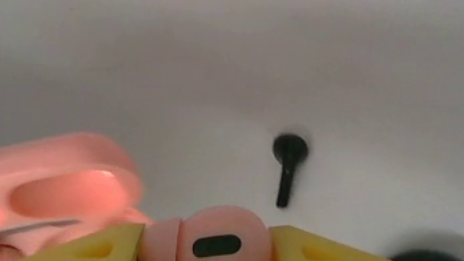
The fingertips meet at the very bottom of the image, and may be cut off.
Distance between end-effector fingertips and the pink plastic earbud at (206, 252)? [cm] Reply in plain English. Close to 1.4 centimeters.
